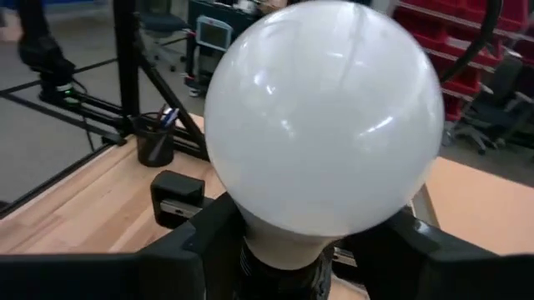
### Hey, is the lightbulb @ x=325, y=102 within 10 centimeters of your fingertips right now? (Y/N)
Y

